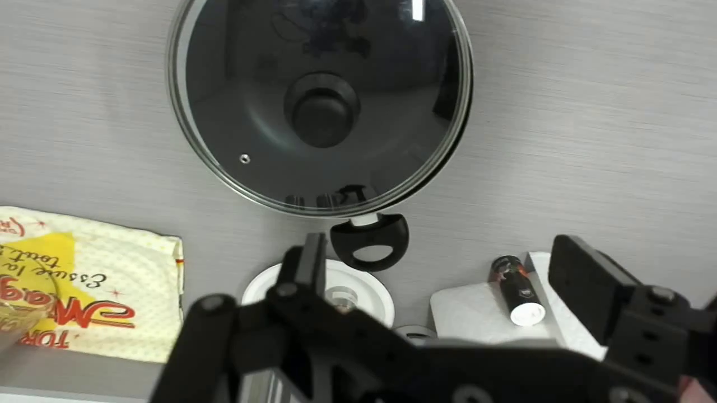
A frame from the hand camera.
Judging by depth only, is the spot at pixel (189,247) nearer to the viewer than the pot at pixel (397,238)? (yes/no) No.
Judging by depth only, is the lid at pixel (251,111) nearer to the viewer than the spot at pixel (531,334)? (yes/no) Yes.
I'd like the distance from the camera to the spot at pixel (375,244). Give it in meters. About 0.416 meters.
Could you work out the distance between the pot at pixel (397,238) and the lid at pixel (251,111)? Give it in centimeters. About 20.4 centimeters.
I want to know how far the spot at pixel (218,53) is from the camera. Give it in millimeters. About 387 millimeters.
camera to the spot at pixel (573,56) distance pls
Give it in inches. About 16.9 inches.
